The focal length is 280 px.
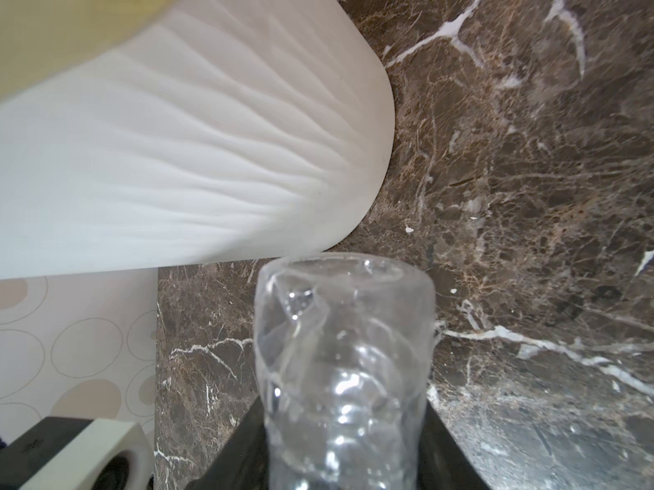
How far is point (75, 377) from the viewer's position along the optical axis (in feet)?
1.78

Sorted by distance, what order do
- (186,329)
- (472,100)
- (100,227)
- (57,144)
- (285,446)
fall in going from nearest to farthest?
(285,446)
(57,144)
(100,227)
(472,100)
(186,329)

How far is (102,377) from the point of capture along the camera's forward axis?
57.3 centimetres

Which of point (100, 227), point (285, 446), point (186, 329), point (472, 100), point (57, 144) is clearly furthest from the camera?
point (186, 329)

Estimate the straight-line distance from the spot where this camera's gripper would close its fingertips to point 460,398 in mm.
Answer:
147

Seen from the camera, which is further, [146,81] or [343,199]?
[343,199]

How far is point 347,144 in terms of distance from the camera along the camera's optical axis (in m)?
0.19

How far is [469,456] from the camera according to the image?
190 millimetres

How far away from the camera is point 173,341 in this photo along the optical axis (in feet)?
1.74

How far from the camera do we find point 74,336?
0.55 meters

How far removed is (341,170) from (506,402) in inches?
7.21

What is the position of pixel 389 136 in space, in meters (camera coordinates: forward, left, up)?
(0.228, -0.054, 0.085)

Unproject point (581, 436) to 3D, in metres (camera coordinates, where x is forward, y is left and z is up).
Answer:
(0.151, -0.147, -0.103)

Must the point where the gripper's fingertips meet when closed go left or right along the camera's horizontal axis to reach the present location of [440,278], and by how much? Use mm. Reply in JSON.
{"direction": "right", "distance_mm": 84}

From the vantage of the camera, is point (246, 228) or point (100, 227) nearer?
point (100, 227)

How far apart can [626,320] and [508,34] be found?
0.601 feet

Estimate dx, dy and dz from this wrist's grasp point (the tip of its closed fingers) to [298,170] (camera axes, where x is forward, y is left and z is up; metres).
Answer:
(0.072, 0.020, 0.092)

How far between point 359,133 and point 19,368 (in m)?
0.68

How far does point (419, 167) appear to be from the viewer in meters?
0.22

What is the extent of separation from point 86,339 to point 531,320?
28.33 inches

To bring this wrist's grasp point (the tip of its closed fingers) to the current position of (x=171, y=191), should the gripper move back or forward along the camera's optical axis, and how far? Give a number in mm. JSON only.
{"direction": "forward", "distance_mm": 31}

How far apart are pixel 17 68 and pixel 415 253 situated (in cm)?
21.6

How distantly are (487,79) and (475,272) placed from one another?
0.427 feet

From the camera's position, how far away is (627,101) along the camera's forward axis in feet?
0.47

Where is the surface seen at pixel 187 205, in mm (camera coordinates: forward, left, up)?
(136, 66, 18)

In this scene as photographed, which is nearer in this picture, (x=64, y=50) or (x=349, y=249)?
(x=64, y=50)

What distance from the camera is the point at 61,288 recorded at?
1.756ft
